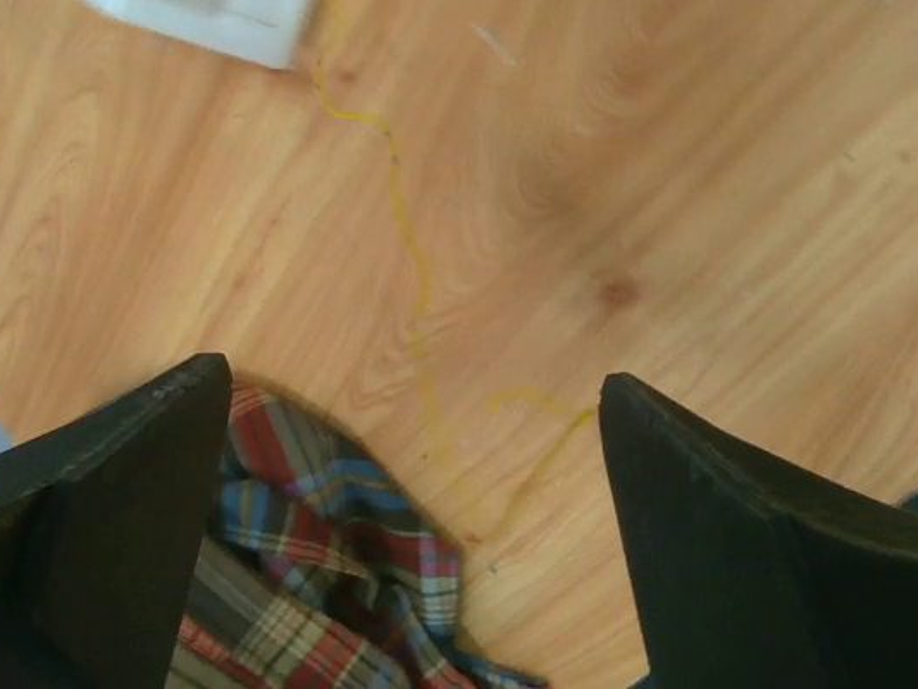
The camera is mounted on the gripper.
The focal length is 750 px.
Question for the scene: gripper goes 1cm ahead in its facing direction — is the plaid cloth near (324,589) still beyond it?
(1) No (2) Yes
(2)
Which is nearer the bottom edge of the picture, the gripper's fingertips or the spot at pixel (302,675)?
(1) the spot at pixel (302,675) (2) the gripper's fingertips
(1)
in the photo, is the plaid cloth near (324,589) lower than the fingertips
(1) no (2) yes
(2)
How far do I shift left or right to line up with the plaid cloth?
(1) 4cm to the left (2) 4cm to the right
(1)
